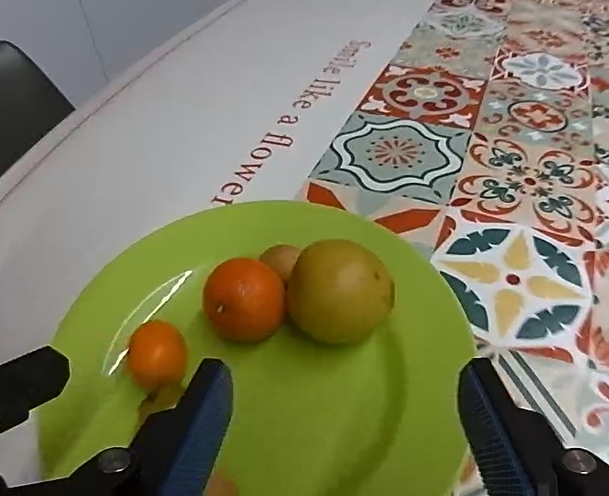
1. is the surface at 169,457 more distant from the lens than the surface at 81,345
A: Yes
B: No
B
2. what depth is the surface at 105,230 at
A: 6.9 cm
B: 14.9 cm
C: 32.0 cm
C
3. The surface at 233,5 vs the surface at 148,314, which is nearer the lens?
A: the surface at 233,5
B: the surface at 148,314
B
